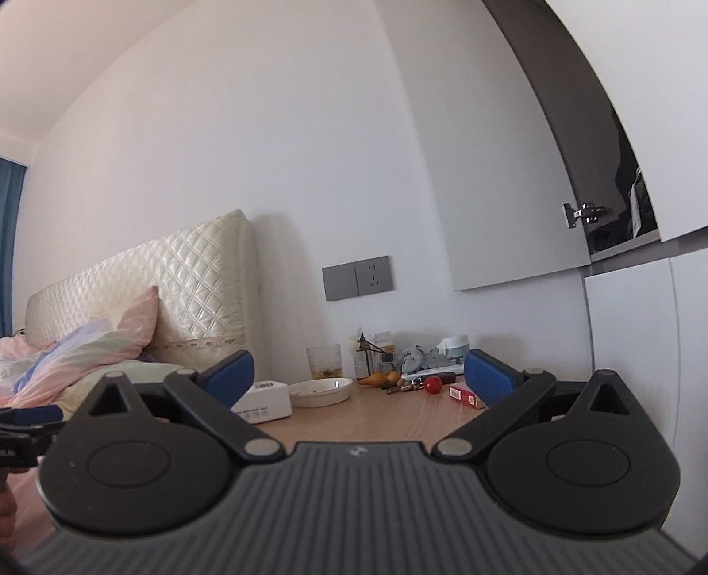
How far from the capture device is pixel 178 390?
76 millimetres

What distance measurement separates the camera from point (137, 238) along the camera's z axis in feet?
3.504

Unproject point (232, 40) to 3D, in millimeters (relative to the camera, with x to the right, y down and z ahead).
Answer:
(-538, -983, 1050)

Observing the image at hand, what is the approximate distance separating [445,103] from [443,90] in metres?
0.044

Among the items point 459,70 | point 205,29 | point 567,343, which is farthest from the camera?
point 205,29

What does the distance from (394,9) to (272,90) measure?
51.4 cm

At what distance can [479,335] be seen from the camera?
2.445 feet

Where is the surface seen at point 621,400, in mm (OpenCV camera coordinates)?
(71, 34, 63)

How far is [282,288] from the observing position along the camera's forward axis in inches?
34.98

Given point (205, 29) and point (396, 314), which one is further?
point (205, 29)

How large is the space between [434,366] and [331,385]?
0.729ft

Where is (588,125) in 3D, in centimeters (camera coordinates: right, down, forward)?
(61.4, -39.7, 65.8)

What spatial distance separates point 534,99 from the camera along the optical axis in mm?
712

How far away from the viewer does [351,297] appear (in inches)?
32.92

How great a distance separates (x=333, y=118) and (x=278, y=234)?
0.378 meters

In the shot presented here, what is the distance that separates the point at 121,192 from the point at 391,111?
1180 millimetres

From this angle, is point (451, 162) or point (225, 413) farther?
point (451, 162)

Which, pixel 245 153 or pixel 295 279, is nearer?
pixel 295 279

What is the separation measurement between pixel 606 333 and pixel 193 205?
1.245m

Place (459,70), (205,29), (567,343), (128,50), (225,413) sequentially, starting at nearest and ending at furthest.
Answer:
(225,413) < (567,343) < (459,70) < (205,29) < (128,50)

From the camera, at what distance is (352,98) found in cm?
88.0

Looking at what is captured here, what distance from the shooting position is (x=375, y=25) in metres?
0.884

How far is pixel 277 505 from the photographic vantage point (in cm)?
4.2
